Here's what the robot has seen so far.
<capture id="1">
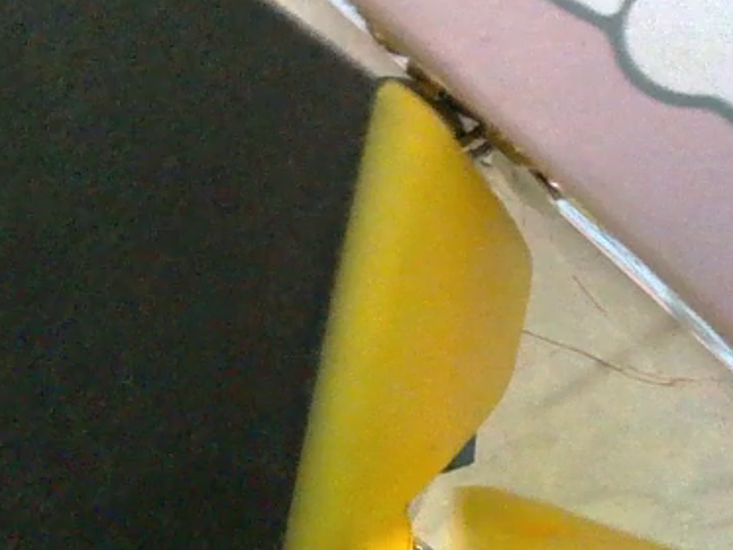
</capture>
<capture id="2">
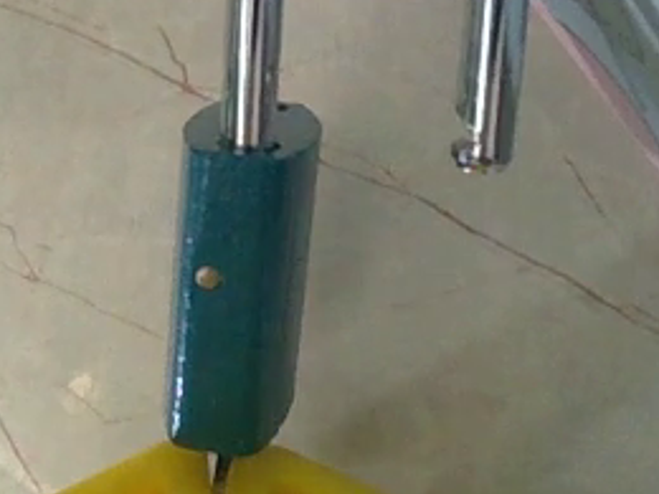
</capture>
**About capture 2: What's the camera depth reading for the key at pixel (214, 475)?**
roughly 8.7 cm

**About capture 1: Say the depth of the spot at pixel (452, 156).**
roughly 5.9 cm

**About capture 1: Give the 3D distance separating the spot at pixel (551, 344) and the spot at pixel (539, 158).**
roughly 7.7 cm

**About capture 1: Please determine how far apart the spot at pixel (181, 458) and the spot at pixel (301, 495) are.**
roughly 1.0 cm

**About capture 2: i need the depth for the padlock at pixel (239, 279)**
roughly 7.9 cm

